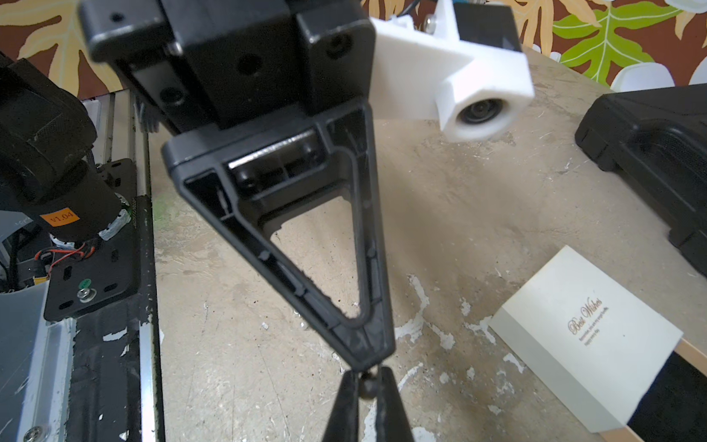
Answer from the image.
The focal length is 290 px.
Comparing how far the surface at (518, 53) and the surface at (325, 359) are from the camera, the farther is the surface at (325, 359).
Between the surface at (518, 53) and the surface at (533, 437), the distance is 23.0cm.
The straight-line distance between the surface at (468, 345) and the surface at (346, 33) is 23.7cm.
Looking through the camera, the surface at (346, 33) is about 7.5cm away.
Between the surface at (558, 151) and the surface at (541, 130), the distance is 4.4cm.
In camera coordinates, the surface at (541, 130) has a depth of 40.6cm.
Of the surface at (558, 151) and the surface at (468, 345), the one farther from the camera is the surface at (558, 151).
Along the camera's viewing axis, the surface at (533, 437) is 19.8cm out.
